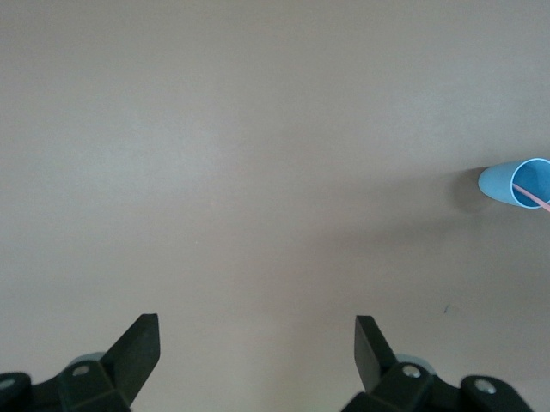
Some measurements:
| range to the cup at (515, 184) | 54 centimetres |
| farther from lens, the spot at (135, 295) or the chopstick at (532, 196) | the spot at (135, 295) |
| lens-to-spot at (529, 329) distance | 65 centimetres |
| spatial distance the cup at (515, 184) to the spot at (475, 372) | 38 centimetres |
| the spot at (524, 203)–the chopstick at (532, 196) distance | 4 centimetres |
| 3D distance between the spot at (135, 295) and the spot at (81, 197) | 21 centimetres |
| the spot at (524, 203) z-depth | 54 centimetres |
